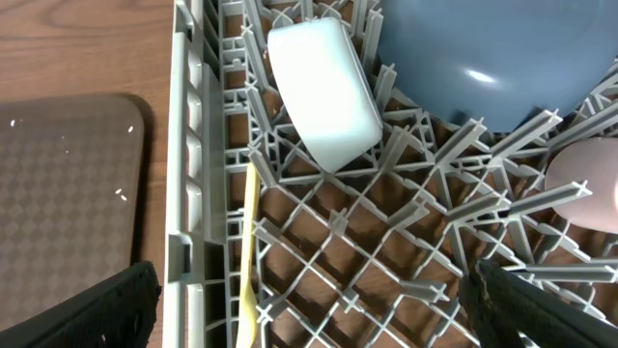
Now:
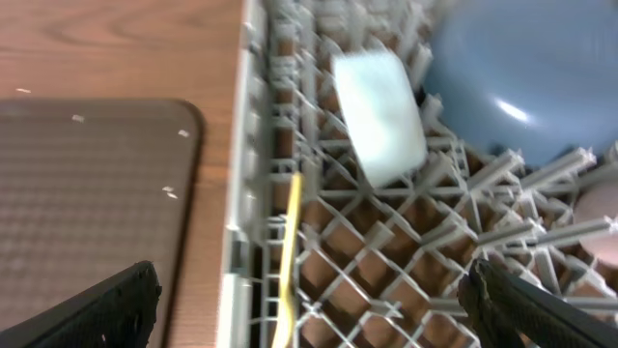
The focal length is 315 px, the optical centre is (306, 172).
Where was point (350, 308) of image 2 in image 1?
[319, 299]
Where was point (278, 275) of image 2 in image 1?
[239, 273]
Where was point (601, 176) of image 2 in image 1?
[572, 136]
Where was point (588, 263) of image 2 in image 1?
[561, 229]
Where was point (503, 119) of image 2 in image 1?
[465, 85]
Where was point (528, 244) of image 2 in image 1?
[500, 214]
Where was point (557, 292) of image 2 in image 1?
[531, 262]
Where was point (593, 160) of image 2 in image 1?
[562, 122]
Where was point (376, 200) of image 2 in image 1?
[339, 183]
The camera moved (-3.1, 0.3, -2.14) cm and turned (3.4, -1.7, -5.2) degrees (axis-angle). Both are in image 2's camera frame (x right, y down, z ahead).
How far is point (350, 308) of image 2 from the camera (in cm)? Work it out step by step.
In image 1: (319, 299)
Lens distortion: small
Corrected for the turn = (319, 299) rotated by (-3.4, 1.7, 5.2) degrees = (316, 323)
Parallax in x = 316 - 350 = -34 px
Pixels from centre = 316 - 306 = 10 px
Depth = (focal length × move right - pixels from centre × move ahead) / parallax = (315 × (-3.1) - 10 × (-2.14)) / (-34) = (-976.5 - (-21.4)) / (-34) = -955.1 / (-34) = 28.1 cm
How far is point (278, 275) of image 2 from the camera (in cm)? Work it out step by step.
In image 1: (239, 273)
Lens distortion: small
Corrected for the turn = (239, 273) rotated by (-3.4, 1.7, 5.2) degrees = (238, 287)
Parallax in x = 238 - 278 = -40 px
Pixels from centre = 238 - 306 = -68 px
Depth = (focal length × move right - pixels from centre × move ahead) / parallax = (315 × (-3.1) - (-68) × (-2.14)) / (-40) = (-976.5 - 145.52) / (-40) = -1122.02 / (-40) = 28.1 cm
